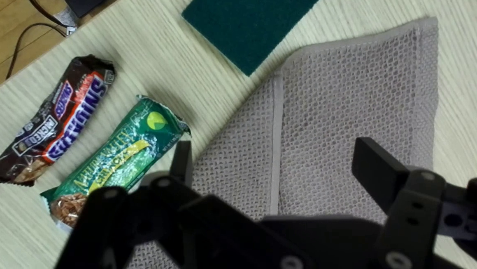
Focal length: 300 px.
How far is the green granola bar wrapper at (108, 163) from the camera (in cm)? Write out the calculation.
Physical size ≈ 13.0 cm
Endpoints: (50, 214), (170, 111)
Apparent size = √((170 − 50)² + (214 − 111)²) = 158 px
Depth = focal length × physical size / apparent size = 300 × 13.0 / 158 = 24.7 cm
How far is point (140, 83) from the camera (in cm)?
24.6
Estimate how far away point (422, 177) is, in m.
0.110
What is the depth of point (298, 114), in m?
0.260
